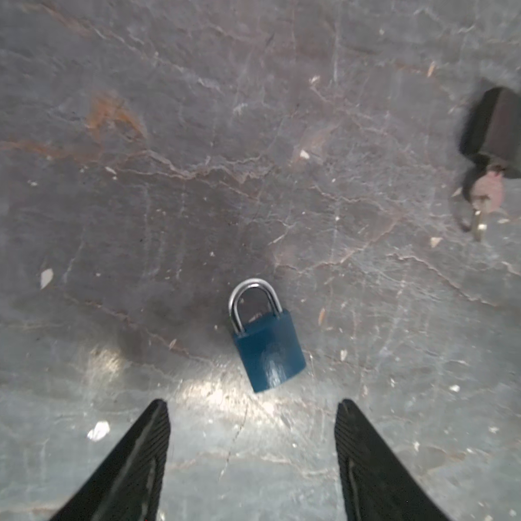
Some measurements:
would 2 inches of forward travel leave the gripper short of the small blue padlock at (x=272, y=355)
no

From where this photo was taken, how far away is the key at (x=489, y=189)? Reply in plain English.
About 5.4 inches.

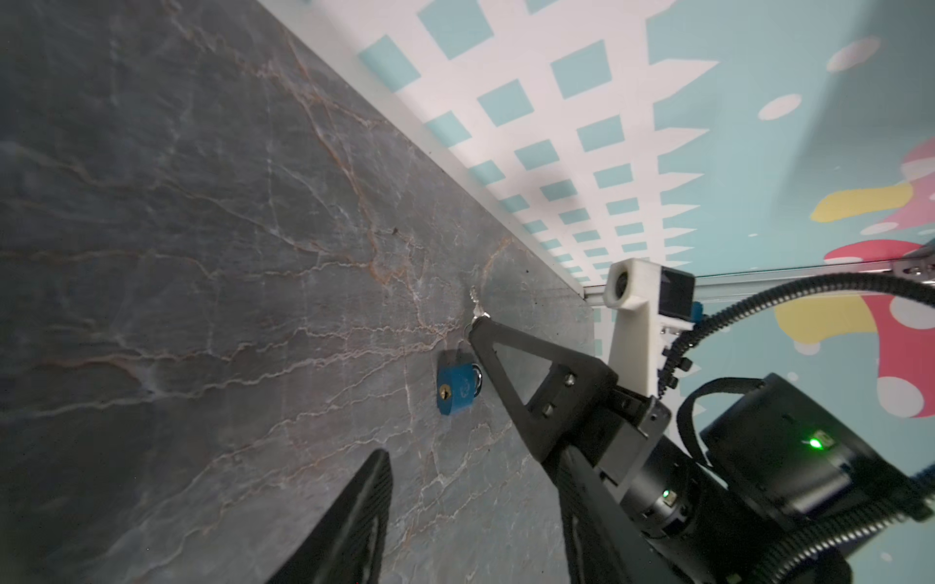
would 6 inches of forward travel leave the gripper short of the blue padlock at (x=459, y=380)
no

